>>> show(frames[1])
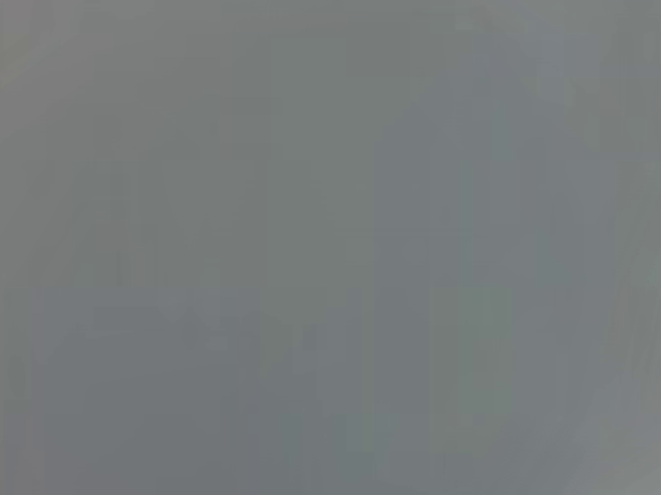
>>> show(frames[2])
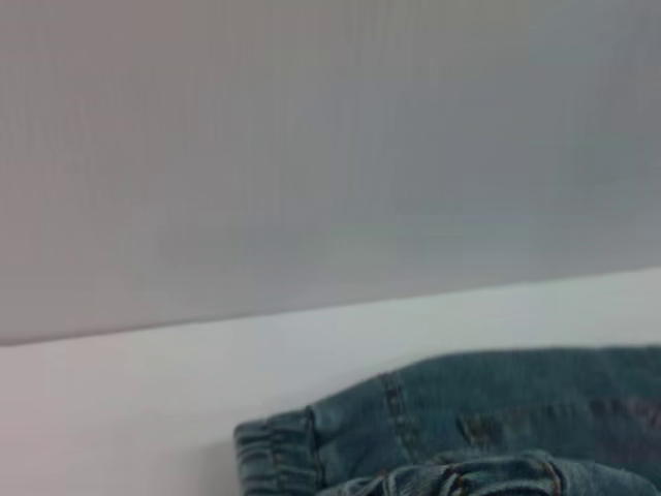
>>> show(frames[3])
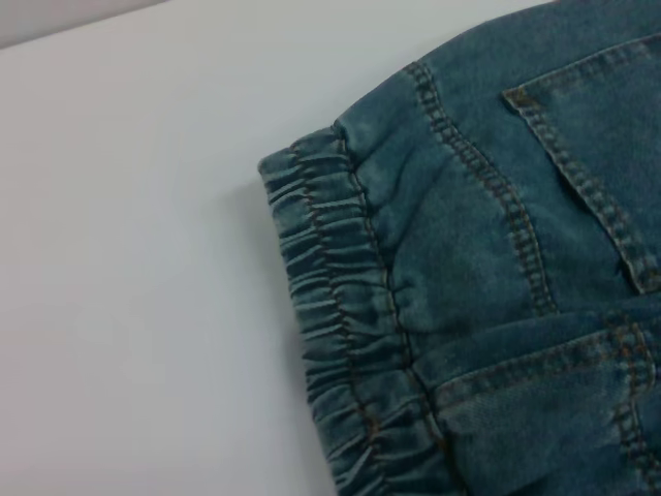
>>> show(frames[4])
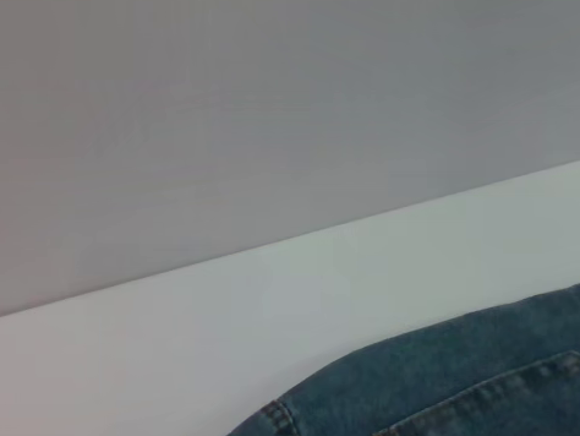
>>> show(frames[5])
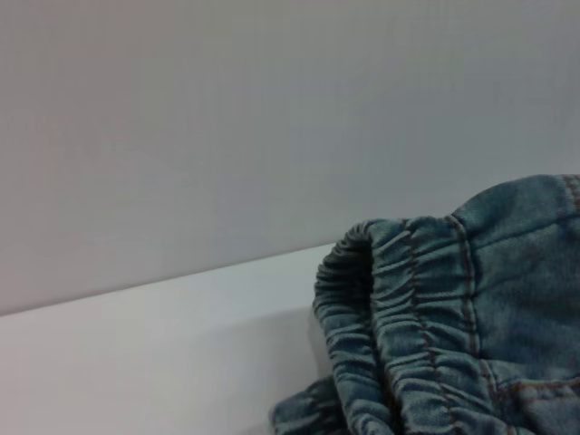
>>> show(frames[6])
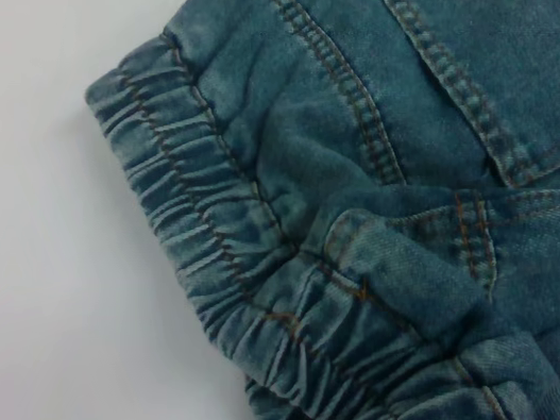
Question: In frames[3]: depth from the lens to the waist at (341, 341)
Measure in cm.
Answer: 23.9

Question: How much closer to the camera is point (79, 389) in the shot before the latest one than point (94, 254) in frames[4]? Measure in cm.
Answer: 14.3

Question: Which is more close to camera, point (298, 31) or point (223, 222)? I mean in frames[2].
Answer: point (298, 31)

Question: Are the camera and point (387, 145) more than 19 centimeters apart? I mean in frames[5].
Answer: Yes

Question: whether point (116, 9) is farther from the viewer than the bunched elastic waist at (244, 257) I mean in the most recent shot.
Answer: Yes

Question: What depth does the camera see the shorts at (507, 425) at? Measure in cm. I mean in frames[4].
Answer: 31.8

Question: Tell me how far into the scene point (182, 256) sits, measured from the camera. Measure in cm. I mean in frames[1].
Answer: 39.5

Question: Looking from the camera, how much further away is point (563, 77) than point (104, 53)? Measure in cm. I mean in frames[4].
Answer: 10.2

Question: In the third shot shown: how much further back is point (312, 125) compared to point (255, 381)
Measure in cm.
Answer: 6.4

